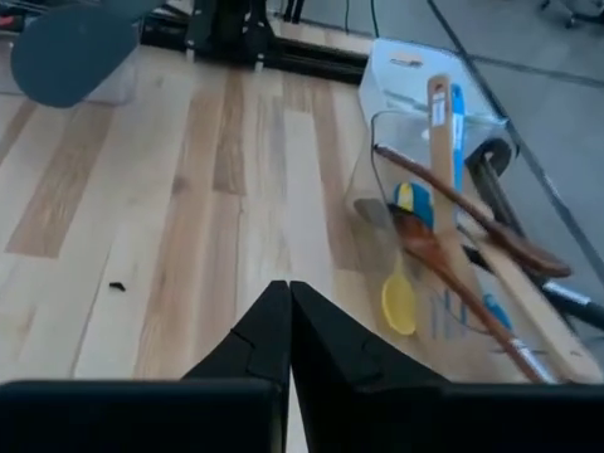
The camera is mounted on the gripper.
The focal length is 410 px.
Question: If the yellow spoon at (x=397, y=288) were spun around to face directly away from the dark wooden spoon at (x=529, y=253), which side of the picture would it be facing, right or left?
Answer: left

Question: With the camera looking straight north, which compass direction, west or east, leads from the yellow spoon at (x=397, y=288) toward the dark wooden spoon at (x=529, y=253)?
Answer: east

